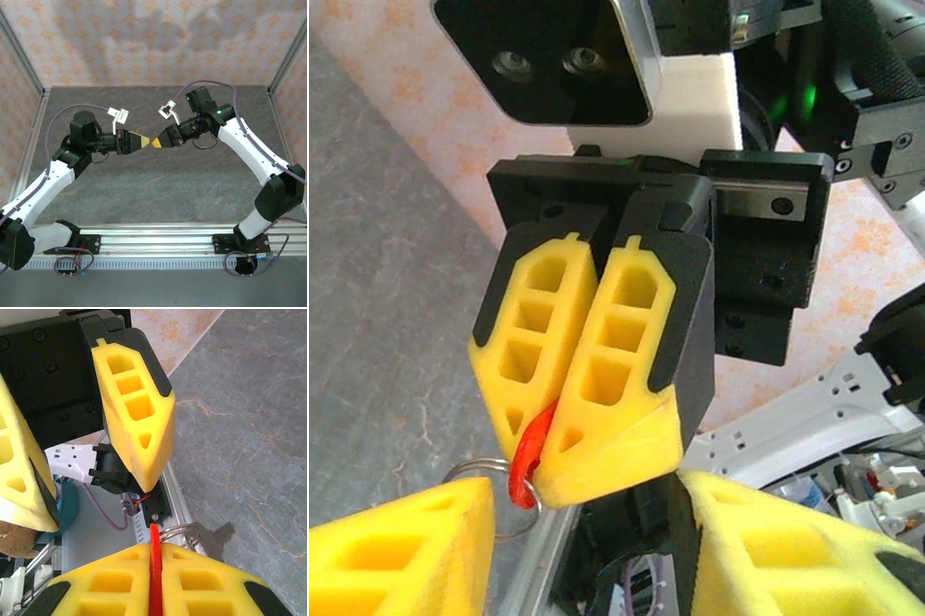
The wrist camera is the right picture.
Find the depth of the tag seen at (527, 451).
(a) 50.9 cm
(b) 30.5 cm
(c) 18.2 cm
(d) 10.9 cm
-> d
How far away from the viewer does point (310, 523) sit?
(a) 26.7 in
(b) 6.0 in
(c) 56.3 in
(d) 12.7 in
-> d
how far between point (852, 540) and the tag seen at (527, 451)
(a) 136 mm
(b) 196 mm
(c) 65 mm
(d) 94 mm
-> c
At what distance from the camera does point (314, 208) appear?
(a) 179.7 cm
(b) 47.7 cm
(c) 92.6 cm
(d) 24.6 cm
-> b
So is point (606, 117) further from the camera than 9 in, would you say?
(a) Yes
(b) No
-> b
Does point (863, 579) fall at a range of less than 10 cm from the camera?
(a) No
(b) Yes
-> b
